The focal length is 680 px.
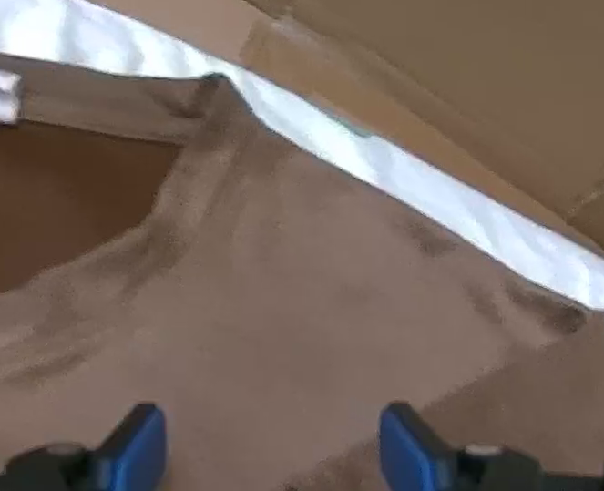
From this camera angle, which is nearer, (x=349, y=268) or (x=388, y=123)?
(x=349, y=268)

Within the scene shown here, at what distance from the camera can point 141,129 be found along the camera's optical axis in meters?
0.241

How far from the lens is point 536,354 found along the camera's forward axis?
28.5cm

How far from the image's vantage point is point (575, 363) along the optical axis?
29.5 centimetres

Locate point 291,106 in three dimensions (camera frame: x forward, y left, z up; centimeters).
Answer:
(30.7, 0.4, 6.4)

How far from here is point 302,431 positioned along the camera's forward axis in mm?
214

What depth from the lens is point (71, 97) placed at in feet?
0.756

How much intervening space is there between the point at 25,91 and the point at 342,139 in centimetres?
14.7

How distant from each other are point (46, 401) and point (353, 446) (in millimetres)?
102

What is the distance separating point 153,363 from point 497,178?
0.849 feet

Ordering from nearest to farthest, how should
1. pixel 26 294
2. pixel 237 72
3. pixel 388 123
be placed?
pixel 26 294
pixel 237 72
pixel 388 123

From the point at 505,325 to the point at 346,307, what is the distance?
0.274 feet

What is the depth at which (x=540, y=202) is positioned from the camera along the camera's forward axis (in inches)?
15.69

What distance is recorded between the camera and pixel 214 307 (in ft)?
0.722

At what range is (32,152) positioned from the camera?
215mm

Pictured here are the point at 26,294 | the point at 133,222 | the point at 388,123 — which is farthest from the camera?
the point at 388,123

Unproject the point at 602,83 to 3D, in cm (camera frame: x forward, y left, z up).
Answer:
(34.4, -16.7, 9.0)

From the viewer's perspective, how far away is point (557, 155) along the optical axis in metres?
0.378

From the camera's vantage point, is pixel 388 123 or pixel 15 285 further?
pixel 388 123

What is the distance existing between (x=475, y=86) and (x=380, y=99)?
54 mm

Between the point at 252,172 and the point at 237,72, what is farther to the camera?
the point at 237,72

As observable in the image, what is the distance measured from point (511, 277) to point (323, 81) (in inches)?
5.64

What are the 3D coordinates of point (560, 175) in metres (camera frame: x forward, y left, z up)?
(0.386, -0.155, 0.042)
